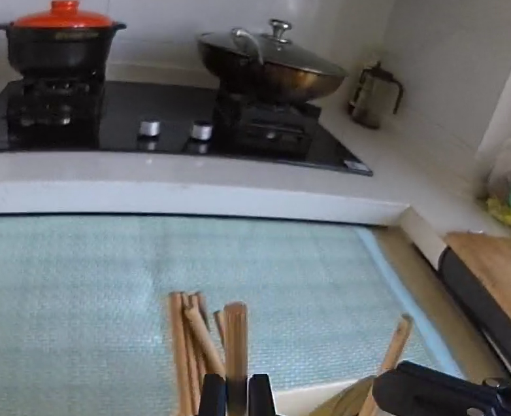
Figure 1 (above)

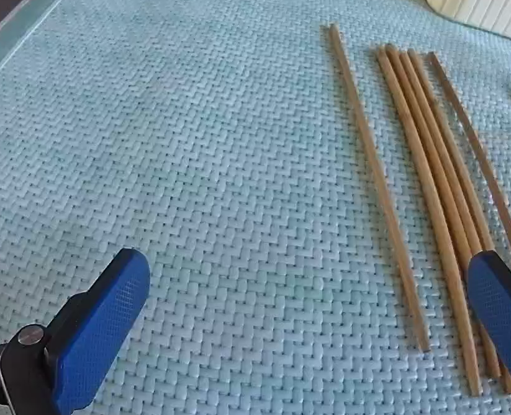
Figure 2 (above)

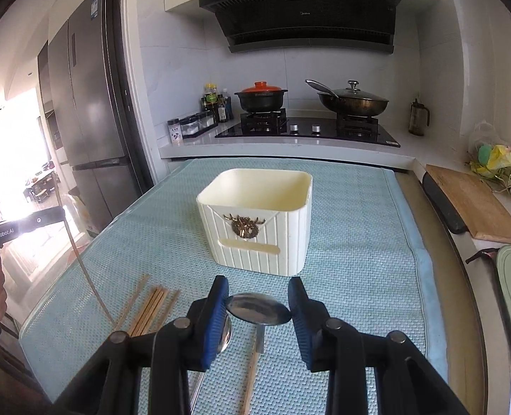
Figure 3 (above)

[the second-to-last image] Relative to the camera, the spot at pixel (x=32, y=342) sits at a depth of seventy-four millimetres.
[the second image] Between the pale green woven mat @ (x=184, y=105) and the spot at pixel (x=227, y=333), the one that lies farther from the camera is the pale green woven mat @ (x=184, y=105).
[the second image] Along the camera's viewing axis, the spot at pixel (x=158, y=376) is one hundred thirty-one millimetres out.
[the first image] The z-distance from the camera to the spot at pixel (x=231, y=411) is one hundred eleven millimetres.
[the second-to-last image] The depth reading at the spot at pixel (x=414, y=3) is three hundred eight millimetres.
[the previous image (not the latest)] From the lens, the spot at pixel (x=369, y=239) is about one hundred seventy-one millimetres away.
